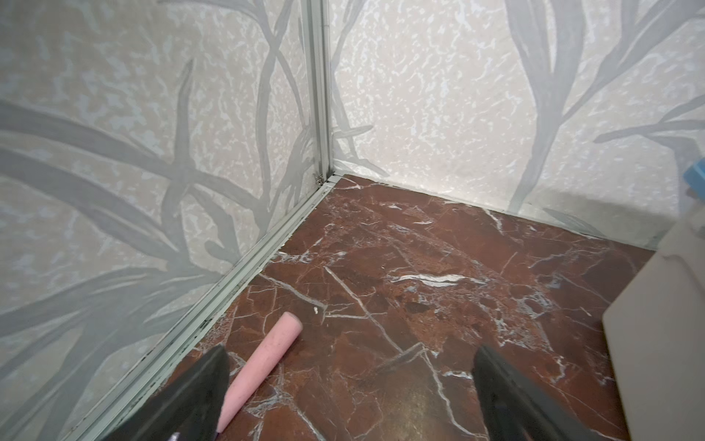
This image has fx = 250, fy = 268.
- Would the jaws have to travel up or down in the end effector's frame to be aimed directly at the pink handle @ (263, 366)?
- down
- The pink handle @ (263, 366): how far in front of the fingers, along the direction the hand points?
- 88 millimeters
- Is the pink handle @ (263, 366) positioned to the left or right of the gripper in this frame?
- left
